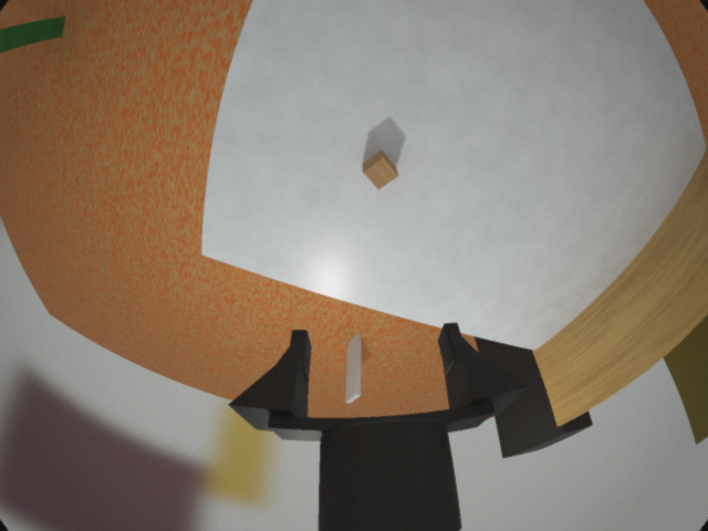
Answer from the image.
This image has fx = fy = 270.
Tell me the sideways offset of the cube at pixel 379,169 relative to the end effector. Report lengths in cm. 3.2 centimetres right
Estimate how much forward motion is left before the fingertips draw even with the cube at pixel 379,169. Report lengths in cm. 29.2 centimetres
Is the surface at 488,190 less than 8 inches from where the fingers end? No
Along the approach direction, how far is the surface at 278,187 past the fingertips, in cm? 33.8 centimetres
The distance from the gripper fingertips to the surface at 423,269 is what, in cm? 43.3 centimetres
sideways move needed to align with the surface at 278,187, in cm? 13.5 centimetres left
